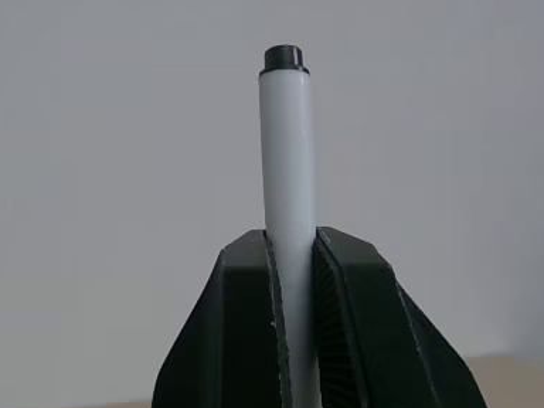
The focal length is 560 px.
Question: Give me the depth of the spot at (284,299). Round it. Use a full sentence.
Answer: In this image, the depth of the spot at (284,299) is roughly 9 cm.

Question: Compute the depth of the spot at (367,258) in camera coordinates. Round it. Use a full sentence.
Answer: The z-distance from the camera to the spot at (367,258) is 8 cm.

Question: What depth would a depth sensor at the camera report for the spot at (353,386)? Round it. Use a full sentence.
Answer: Judging by eye, the spot at (353,386) is 6 cm from the camera.

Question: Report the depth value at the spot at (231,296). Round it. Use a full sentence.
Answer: From the lens, the spot at (231,296) is about 7 cm away.

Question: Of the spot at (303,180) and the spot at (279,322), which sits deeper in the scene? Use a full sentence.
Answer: Depth comparison of the spot at (303,180) and the spot at (279,322): the farther is the spot at (303,180).

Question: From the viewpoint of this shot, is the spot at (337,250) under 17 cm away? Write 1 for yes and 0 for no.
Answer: 1

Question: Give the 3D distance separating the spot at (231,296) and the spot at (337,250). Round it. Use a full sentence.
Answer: The straight-line distance between the spot at (231,296) and the spot at (337,250) is 2 cm.

